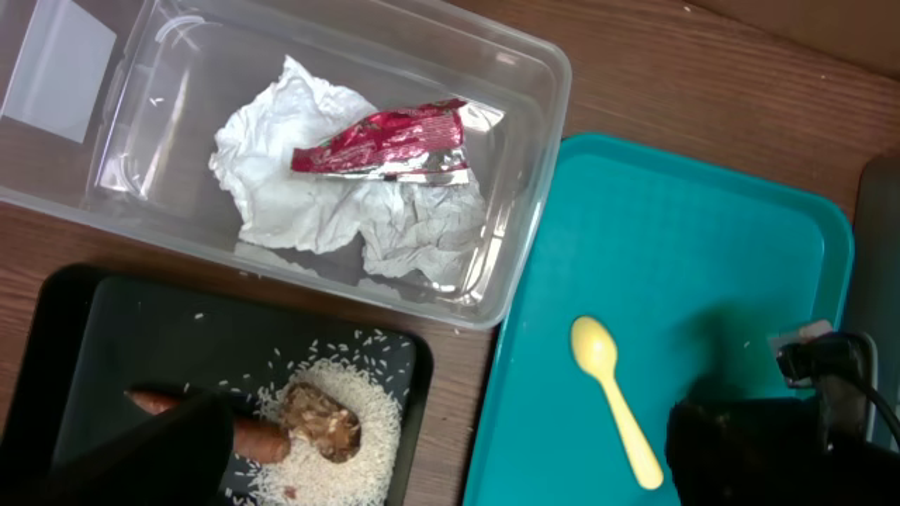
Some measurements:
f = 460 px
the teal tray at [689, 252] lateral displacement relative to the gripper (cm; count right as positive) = 21
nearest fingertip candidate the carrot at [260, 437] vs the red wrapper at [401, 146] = red wrapper
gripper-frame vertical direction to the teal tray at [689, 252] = down
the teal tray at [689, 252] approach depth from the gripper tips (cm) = 30
